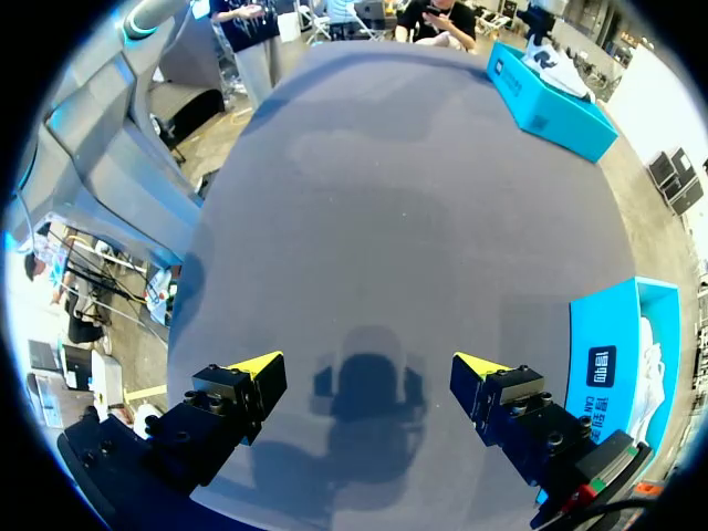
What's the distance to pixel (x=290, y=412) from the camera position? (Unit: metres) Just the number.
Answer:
0.242
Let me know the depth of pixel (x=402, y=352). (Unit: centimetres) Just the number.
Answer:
26.4
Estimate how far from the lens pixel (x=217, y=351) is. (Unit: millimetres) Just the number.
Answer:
264
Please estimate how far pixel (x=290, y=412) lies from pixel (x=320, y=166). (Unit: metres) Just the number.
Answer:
0.367
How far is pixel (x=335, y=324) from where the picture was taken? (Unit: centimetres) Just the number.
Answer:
27.5
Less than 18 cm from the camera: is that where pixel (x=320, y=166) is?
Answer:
No
